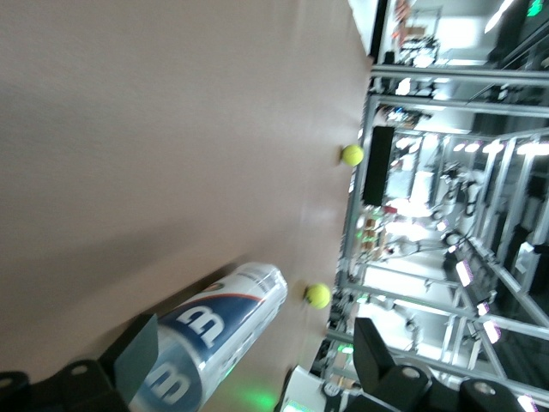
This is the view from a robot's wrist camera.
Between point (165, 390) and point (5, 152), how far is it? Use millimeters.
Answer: Roughly 182 mm in a straight line.
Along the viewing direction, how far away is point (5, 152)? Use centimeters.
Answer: Somewhere near 15.5 cm.
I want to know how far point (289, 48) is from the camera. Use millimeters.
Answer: Looks like 476 mm.
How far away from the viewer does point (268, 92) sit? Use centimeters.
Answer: I'd say 43.4 cm.
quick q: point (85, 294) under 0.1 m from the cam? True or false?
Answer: false
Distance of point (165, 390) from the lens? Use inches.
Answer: Depth: 9.3 in.
